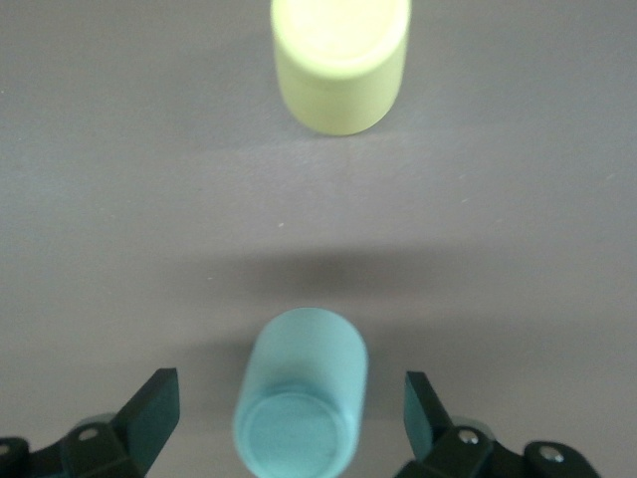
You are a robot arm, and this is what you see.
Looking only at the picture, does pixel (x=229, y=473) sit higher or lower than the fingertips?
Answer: lower
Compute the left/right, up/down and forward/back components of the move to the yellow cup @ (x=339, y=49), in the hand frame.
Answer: 2 centimeters to the right / 14 centimeters up / 1 centimeter forward
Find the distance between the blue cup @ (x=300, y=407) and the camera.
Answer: ~17 centimeters
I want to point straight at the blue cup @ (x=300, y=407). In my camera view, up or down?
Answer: down
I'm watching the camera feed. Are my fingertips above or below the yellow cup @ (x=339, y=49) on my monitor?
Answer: below
